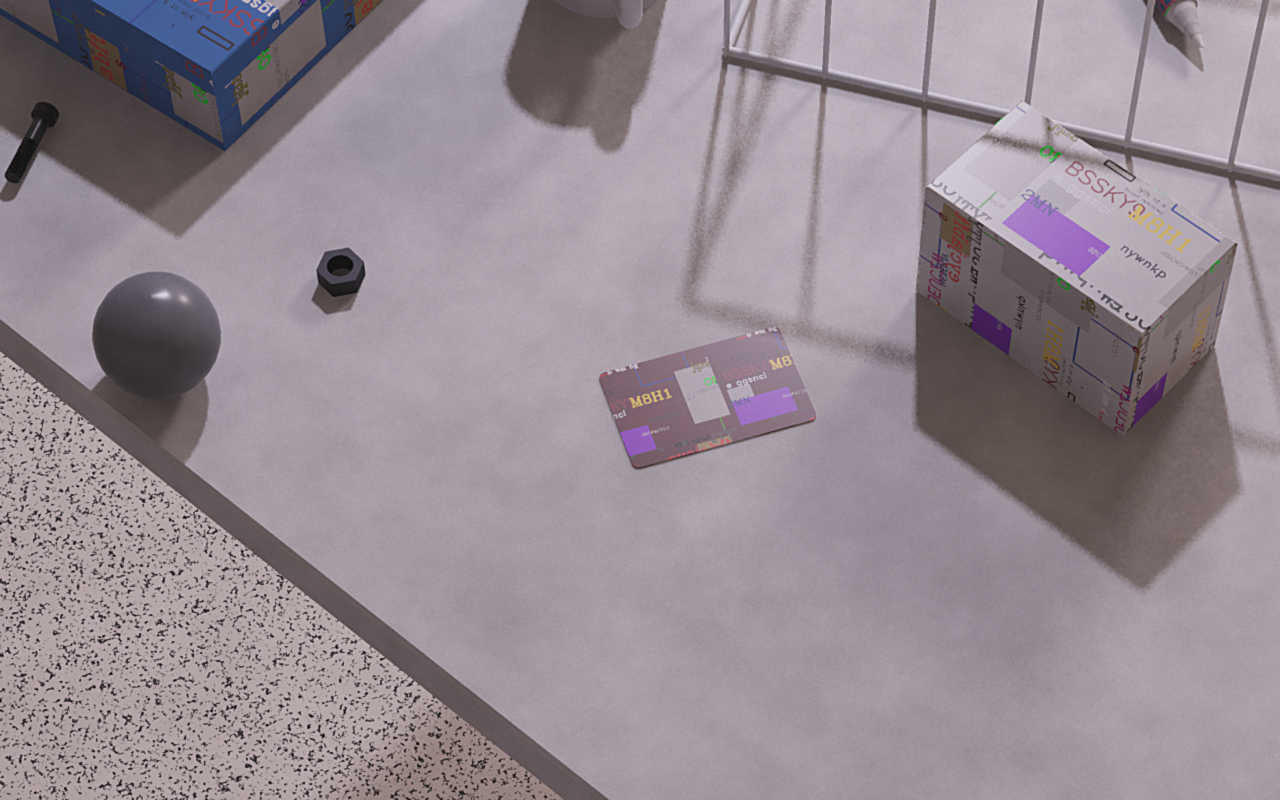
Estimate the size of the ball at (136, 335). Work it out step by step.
Real size ≈ 5.6 cm
Edge pixels: (92, 335), (220, 335)
Size in the image = 220 - 92 = 128 px
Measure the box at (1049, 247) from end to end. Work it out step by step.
Real size ≈ 14.6 cm
Edge pixels: (942, 172), (1203, 356)
Size in the image = √((1203 - 942)² + (356 - 172)²) = 319 px
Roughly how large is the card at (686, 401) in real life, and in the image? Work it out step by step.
Real size ≈ 8.5 cm
Edge pixels: (616, 421), (797, 372)
Size in the image = √((797 - 616)² + (421 - 372)²) = 188 px
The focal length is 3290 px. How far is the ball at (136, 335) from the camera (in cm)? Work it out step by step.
Depth = focal length · real size / size in the image = 3290 · 5.6 / 128 = 143.9 cm
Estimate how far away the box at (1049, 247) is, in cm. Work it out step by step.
Depth = focal length · real size / size in the image = 3290 · 14.6 / 319 = 150.6 cm
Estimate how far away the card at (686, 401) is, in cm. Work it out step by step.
Depth = focal length · real size / size in the image = 3290 · 8.5 / 188 = 148.8 cm
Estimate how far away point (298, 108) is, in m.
1.572
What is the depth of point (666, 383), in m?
1.477
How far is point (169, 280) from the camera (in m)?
1.448
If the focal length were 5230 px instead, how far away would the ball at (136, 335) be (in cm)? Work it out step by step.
Depth = focal length · real size / size in the image = 5230 · 5.6 / 128 = 228.8 cm
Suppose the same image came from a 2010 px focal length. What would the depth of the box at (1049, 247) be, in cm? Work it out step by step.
Depth = focal length · real size / size in the image = 2010 · 14.6 / 319 = 92.0 cm
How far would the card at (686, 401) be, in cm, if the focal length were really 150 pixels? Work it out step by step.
Depth = focal length · real size / size in the image = 150 · 8.5 / 188 = 6.8 cm
